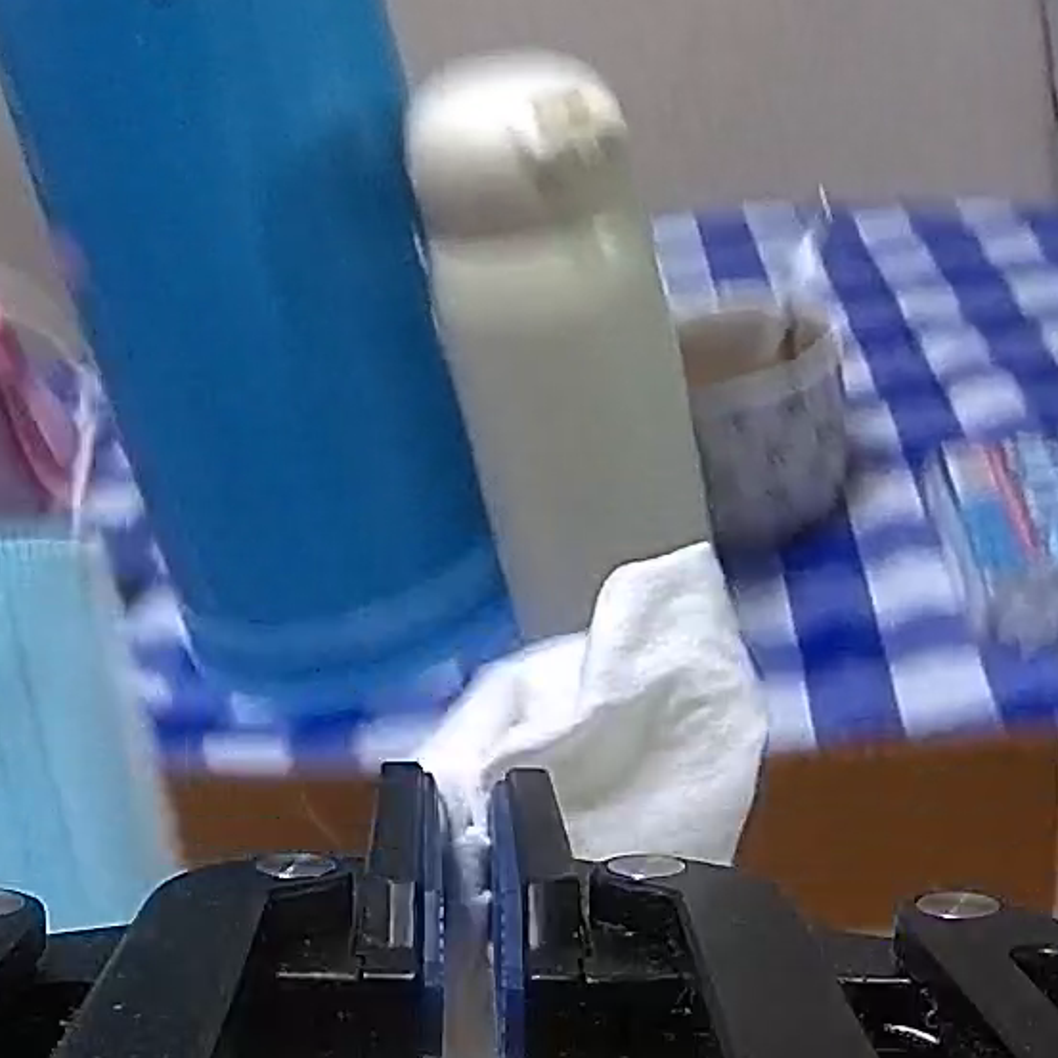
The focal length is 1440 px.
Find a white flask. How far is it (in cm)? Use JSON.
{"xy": [553, 314], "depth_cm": 38.9}
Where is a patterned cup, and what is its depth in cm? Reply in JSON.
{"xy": [766, 374], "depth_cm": 47.7}
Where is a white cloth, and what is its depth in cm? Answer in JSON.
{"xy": [638, 710], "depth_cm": 14.4}
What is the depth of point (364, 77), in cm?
41.7
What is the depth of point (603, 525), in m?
0.422
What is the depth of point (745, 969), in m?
0.081
